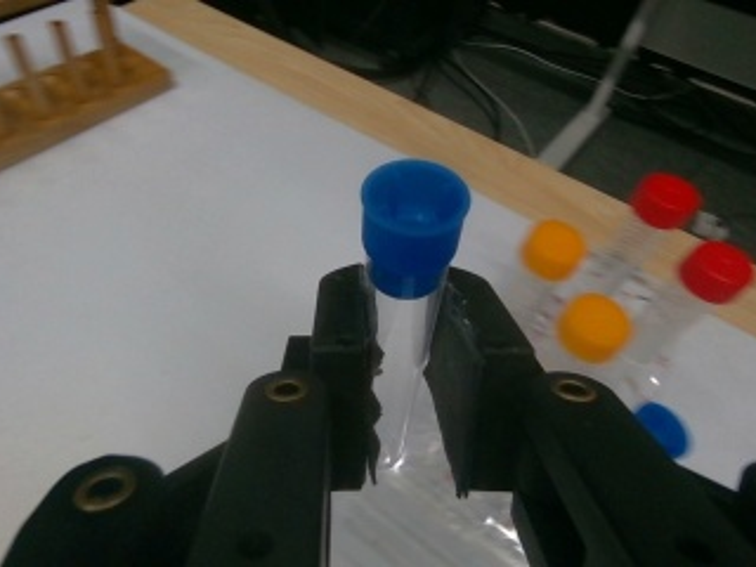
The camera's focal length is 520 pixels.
Between the red screw cap near (667, 197) and the blue-capped tube, the object deeper in the scene is the red screw cap.
